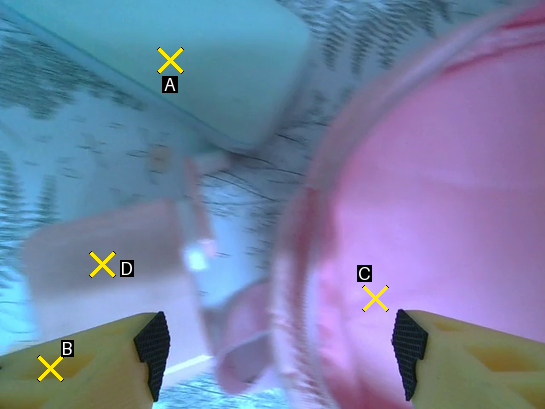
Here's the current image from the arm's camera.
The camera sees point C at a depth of 0.183 m.
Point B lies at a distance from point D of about 0.068 m.
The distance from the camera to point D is 0.132 m.
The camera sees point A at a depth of 0.151 m.
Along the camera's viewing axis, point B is 0.068 m out.
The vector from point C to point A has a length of 0.160 m.
